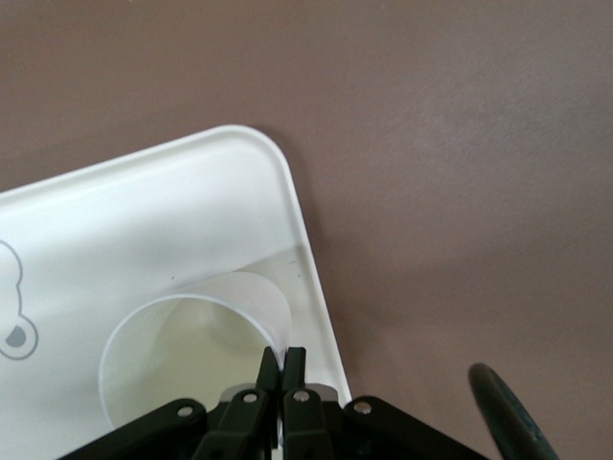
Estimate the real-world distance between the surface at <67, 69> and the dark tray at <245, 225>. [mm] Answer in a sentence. I can't answer that: there isn't a dark tray in the photo.
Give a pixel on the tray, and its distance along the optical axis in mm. <144, 220>, 223 millimeters
